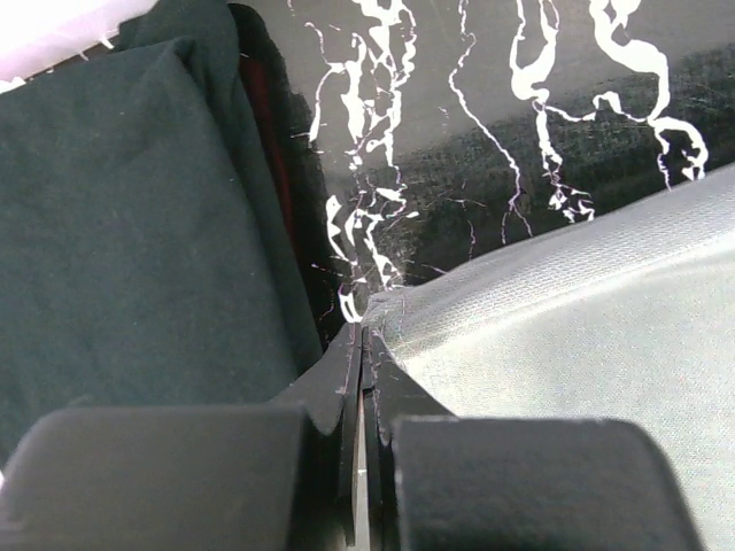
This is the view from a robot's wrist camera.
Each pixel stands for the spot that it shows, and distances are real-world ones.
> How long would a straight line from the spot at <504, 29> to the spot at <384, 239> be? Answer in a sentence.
The estimated distance from the spot at <384, 239> to the spot at <504, 29> is 4.6 in.
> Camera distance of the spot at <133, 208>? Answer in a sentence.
In this image, the depth of the spot at <133, 208> is roughly 8.6 in.
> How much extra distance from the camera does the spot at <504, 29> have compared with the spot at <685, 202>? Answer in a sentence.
The depth gap between the spot at <685, 202> and the farther spot at <504, 29> is 1.2 in.
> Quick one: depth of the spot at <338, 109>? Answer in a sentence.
The picture puts the spot at <338, 109> at a depth of 9.3 in.
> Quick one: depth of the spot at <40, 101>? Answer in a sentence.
From where the picture was taken, the spot at <40, 101> is about 8.4 in away.
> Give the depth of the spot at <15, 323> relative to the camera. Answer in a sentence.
From the lens, the spot at <15, 323> is about 10.5 in away.
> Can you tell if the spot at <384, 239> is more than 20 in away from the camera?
no
